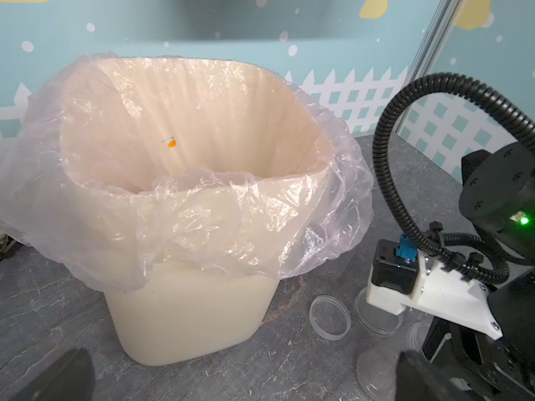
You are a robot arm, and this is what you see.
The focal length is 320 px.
- required lateral move for the waste bin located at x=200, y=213: Left.
- gripper advance to level with the waste bin: 0.10 m.
